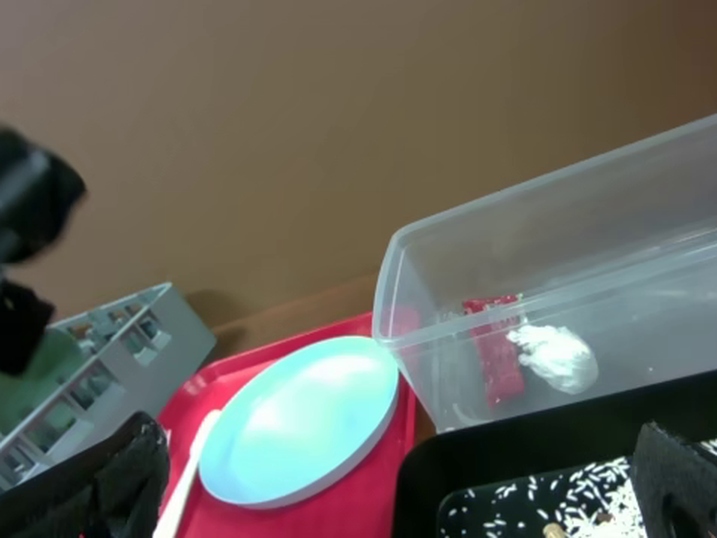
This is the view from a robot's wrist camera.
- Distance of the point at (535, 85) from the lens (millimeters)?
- Depth: 518 mm.
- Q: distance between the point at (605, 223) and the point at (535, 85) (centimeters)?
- 19.8 cm or so.
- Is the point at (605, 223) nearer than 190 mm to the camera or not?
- no
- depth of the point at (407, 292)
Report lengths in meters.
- It's about 0.376 m away.
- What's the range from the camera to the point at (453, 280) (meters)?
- 0.448 m, roughly.
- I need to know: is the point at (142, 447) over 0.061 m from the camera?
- yes
